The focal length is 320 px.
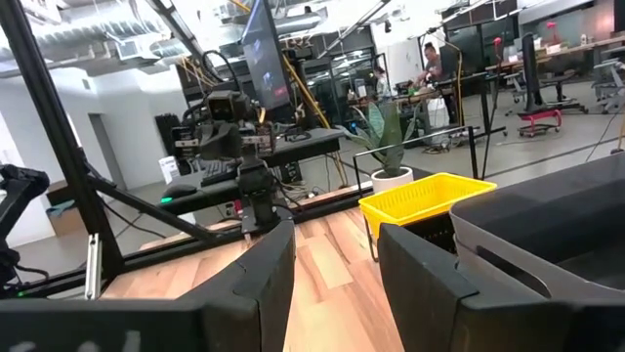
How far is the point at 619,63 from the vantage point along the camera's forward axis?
3.975 m

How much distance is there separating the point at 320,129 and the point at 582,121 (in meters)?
4.490

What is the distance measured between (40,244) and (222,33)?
13.092ft

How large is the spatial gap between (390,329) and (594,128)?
4.742 metres

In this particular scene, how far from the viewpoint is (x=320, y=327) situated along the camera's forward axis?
0.405 meters

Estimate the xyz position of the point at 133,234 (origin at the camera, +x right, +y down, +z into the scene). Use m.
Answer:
(-0.498, 0.157, 0.881)

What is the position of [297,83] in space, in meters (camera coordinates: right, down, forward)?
(-0.061, -0.412, 1.381)

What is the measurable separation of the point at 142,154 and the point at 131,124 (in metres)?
0.497

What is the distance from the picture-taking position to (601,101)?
4228 mm

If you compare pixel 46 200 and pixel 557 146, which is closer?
pixel 557 146

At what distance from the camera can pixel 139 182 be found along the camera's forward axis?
16.777ft

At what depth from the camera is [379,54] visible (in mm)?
4979

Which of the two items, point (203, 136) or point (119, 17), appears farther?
point (119, 17)

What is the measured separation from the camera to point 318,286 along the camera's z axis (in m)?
0.496

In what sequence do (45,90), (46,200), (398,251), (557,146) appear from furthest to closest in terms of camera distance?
(46,200) → (557,146) → (45,90) → (398,251)

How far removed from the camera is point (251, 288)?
0.061 meters

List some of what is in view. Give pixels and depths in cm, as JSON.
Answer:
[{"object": "yellow basket", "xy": [424, 199], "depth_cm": 52.9}]

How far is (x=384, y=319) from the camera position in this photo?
0.393 meters
